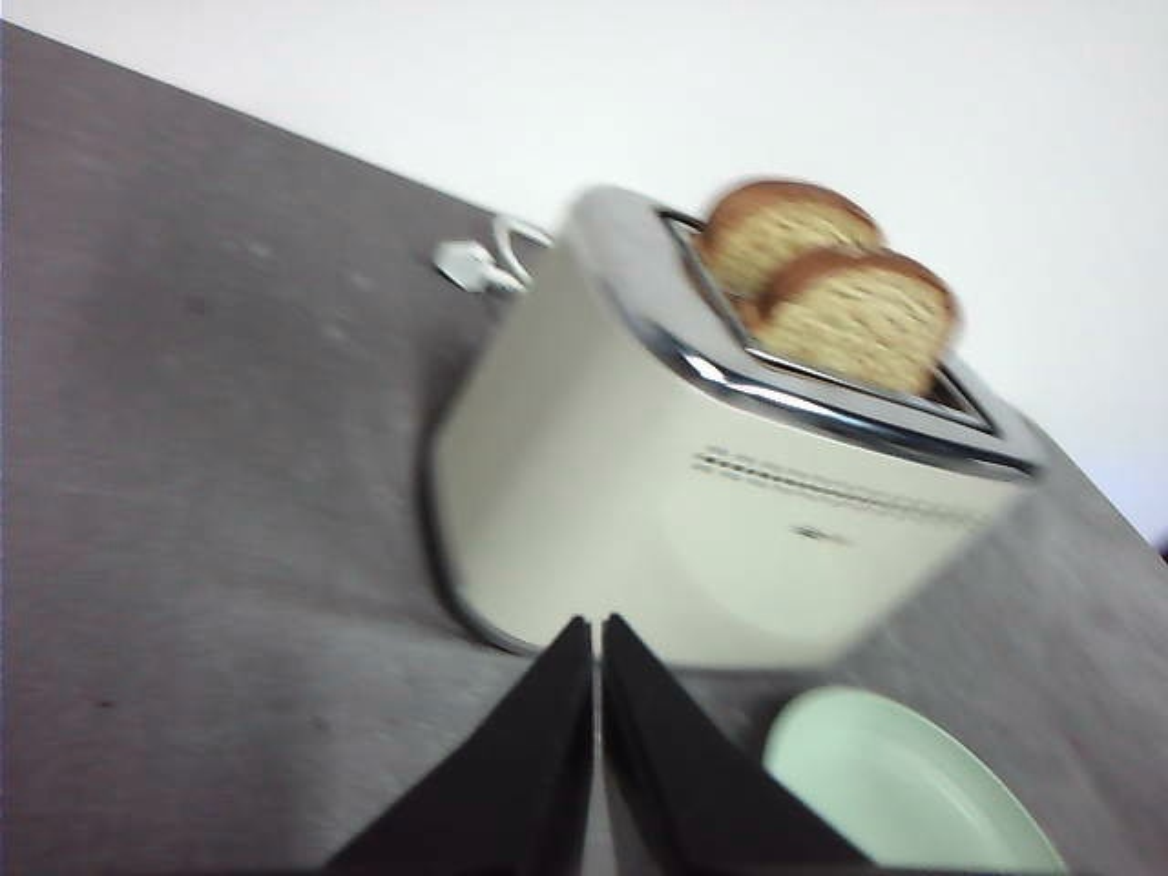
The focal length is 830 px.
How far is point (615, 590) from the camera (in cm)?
35.3
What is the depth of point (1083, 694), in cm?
65.0
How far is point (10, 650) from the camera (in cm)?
28.2
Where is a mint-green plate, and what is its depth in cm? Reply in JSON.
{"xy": [882, 774], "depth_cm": 46.1}
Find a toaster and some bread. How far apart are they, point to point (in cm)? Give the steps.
Toaster: at (687, 482), depth ≈ 31.4 cm
Bread: at (772, 219), depth ≈ 37.0 cm
Gap in the image plane ≈ 12.3 cm
Depth gap = 37.0 − 31.4 = 5.6 cm
Straight-line distance = √(gap in the image plane² + depth gap²) = √(12.3² + 5.6²) = 13.5 cm
